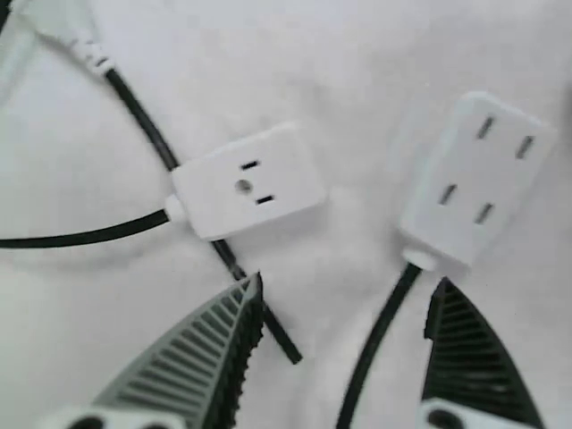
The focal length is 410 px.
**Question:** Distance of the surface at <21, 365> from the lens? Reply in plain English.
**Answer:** The distance between the camera and the surface at <21, 365> comes out to 17.7 cm.

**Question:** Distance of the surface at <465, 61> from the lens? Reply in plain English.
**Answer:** The distance between the camera and the surface at <465, 61> comes out to 12.1 cm.

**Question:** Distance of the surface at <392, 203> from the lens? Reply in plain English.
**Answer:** The distance between the camera and the surface at <392, 203> comes out to 13.5 cm.

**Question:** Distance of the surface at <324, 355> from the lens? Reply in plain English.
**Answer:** The distance between the camera and the surface at <324, 355> comes out to 15.3 cm.

